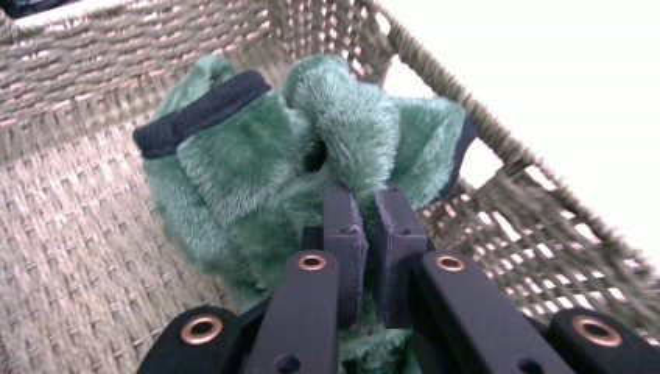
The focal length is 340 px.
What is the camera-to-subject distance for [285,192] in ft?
0.400

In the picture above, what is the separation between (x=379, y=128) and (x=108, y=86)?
25.9cm

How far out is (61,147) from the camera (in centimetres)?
24.9

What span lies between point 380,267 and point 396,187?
0.112 ft

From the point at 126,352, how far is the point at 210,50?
0.235 meters

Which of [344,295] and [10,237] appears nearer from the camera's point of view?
[344,295]

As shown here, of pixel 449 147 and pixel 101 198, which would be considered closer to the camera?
pixel 449 147

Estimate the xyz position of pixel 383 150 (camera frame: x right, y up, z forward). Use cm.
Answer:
(1.7, 1.2, 10.9)

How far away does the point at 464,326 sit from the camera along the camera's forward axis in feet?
0.178

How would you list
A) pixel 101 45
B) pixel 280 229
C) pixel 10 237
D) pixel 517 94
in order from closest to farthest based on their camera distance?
pixel 280 229 → pixel 10 237 → pixel 101 45 → pixel 517 94

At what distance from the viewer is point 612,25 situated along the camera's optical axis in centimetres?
37.2

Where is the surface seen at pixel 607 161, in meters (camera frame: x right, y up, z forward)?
(0.236, 0.022, 0.285)

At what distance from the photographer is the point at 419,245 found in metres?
0.080

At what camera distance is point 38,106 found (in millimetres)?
252

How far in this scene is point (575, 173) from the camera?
27.6cm

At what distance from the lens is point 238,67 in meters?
0.295

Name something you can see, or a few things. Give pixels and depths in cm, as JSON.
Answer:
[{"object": "black cuff", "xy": [214, 111], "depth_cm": 11.8}]

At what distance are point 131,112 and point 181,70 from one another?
5.5 centimetres
